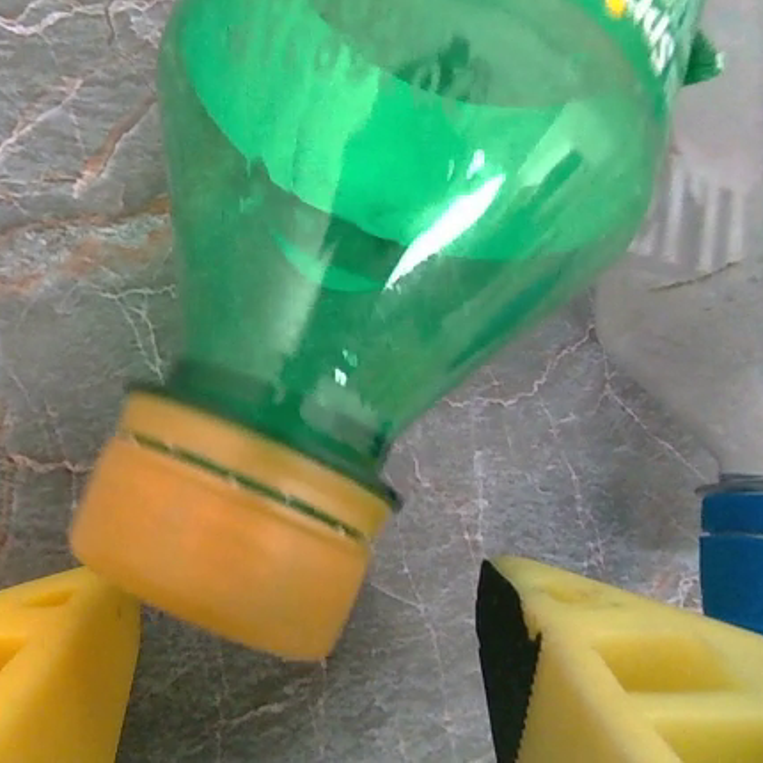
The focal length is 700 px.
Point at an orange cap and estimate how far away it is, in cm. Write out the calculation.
Pixel: (212, 522)
Opposite edges: (92, 473), (359, 585)
Apparent size = √((359 − 92)² + (585 − 473)²) = 290 px
True size ≈ 2.7 cm
Distance = focal length × true size / apparent size = 700 × 2.7 / 290 = 6.5 cm
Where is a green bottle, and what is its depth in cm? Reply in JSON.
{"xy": [416, 102], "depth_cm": 6.3}
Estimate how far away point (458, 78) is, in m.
0.063
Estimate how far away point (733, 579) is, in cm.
10.0
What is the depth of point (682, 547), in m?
0.131
